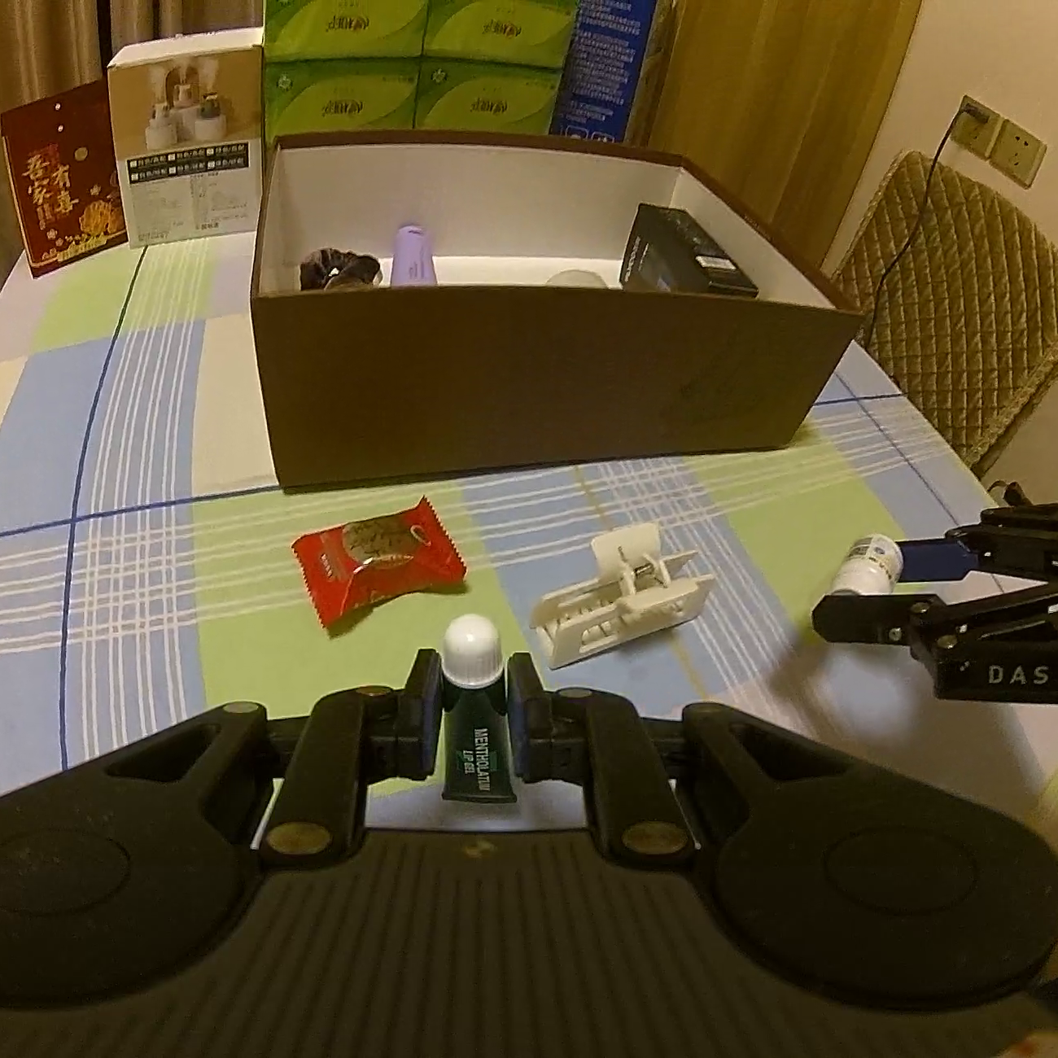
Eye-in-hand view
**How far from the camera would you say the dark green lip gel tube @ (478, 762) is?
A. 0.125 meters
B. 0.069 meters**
A

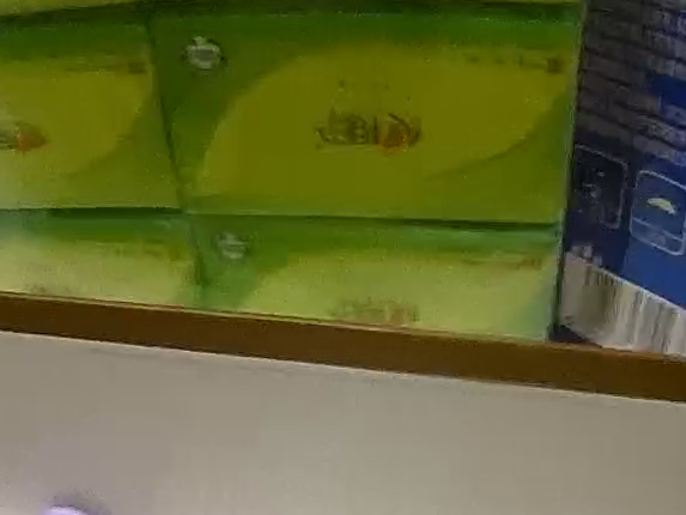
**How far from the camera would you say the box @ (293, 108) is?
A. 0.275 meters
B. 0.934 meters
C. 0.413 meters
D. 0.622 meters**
A

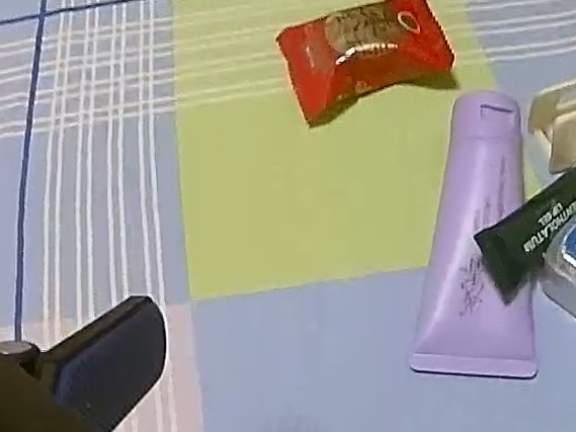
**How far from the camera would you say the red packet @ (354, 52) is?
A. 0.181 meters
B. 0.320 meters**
B

